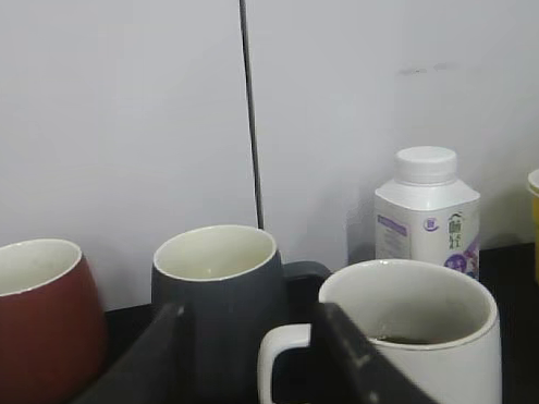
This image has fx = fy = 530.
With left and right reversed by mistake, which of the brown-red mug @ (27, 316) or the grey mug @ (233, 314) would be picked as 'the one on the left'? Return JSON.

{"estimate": "the grey mug"}

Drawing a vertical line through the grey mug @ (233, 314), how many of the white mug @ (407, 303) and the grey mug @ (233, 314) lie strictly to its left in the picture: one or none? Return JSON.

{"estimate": "none"}

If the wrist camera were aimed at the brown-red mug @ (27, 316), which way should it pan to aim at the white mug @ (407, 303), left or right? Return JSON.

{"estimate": "right"}

